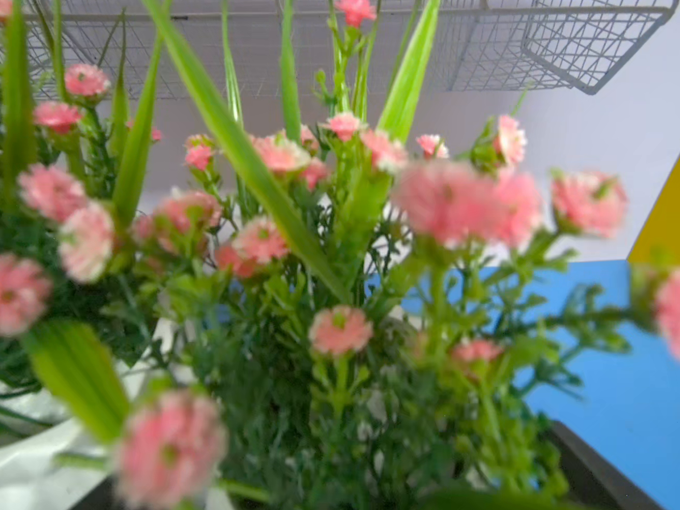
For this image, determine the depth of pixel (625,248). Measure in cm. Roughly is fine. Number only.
26
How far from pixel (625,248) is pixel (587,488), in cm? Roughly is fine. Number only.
26
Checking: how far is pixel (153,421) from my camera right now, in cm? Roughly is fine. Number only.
6
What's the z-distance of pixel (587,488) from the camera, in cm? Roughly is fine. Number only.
7
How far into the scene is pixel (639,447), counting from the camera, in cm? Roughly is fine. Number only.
16
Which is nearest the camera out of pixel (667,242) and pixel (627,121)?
pixel (667,242)
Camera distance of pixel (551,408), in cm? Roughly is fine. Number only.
18
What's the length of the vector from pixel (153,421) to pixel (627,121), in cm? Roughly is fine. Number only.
45
